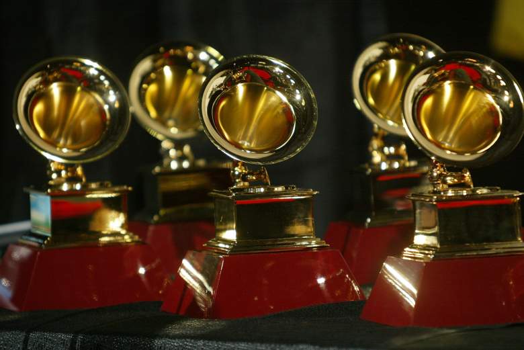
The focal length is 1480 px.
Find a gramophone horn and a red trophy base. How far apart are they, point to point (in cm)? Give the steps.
Gramophone horn: pixel (258, 109), depth ≈ 134.1 cm
Red trophy base: pixel (258, 283), depth ≈ 133.0 cm
Difference in the image plane ≈ 15.7 cm
Depth difference = 134.1 − 133.0 = 1.1 cm
Straight-line distance = √(difference in the image plane² + depth difference²) = √(15.7² + 1.1²) = 15.7 cm
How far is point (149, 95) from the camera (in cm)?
165.4
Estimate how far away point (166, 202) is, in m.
1.646
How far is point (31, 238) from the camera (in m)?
1.495
